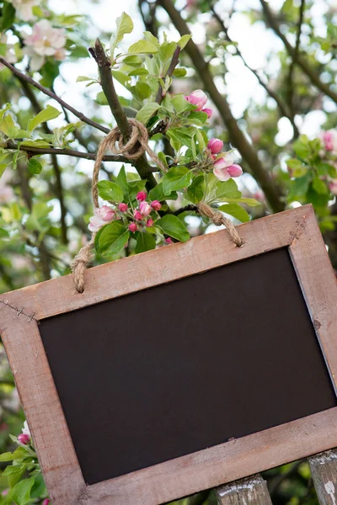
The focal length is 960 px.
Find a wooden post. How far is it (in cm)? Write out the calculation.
Position in the image: (244, 492)
Edge pixels: (216, 495), (267, 490)
Apparent size = √((267 − 216)² + (495 − 490)²) = 51 px
True size ≈ 5.0 cm
Distance = focal length × true size / apparent size = 960 × 5.0 / 51 = 94.1 cm
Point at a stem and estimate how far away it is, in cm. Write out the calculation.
Position in the image: (119, 109)
Edge pixels: (95, 42), (151, 188)
Apparent size = √((151 − 95)² + (188 − 42)²) = 156 px
True size ≈ 15.7 cm
Distance = focal length × true size / apparent size = 960 × 15.7 / 156 = 96.6 cm
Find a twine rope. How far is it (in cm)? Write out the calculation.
Position in the image: (134, 153)
Edge pixels: (80, 291), (147, 131)
Apparent size = √((147 − 80)² + (291 − 131)²) = 173 px
True size ≈ 17.7 cm
Distance = focal length × true size / apparent size = 960 × 17.7 / 173 = 98.2 cm
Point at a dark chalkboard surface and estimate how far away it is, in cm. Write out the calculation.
Position in the image: (186, 364)
Edge pixels: (62, 402), (312, 326)
Apparent size = √((312 − 62)² + (402 − 326)²) = 261 px
True size ≈ 25.6 cm
Distance = focal length × true size / apparent size = 960 × 25.6 / 261 = 94.2 cm
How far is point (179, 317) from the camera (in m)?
0.941
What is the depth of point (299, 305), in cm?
95.2
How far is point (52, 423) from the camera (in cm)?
92.0
